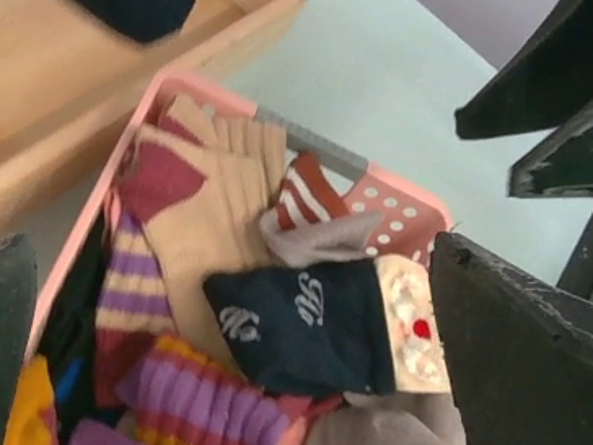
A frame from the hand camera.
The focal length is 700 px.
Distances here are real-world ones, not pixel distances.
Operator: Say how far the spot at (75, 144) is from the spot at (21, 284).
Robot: 27.1 cm.
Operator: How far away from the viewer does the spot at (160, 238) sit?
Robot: 37.3 cm.
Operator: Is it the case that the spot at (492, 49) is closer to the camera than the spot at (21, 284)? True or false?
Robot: False.
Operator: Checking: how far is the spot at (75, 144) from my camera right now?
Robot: 39.1 cm.
